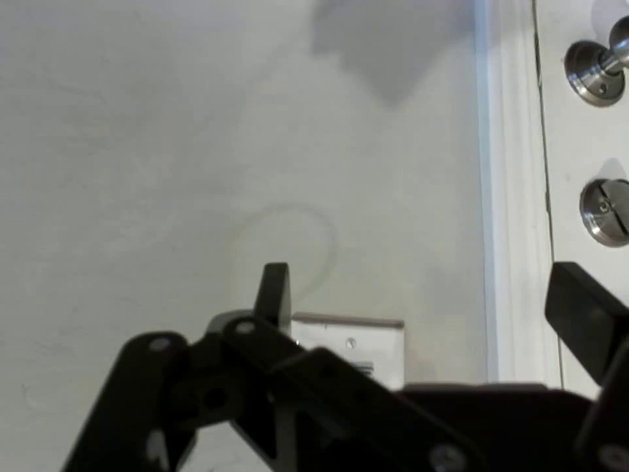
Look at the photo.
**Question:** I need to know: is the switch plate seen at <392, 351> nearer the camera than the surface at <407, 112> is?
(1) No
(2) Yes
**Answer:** (2) Yes

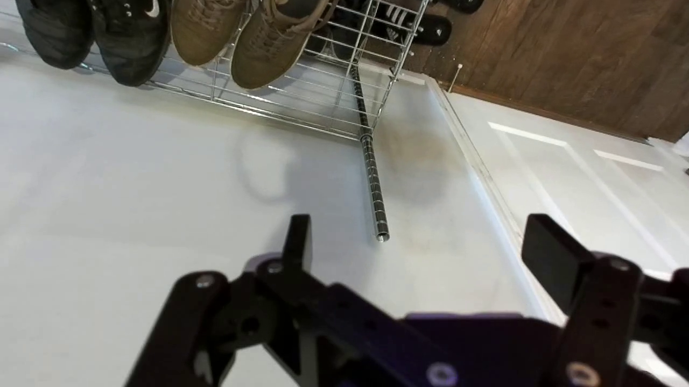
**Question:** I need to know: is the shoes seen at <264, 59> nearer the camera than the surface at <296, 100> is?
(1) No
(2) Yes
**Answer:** (2) Yes

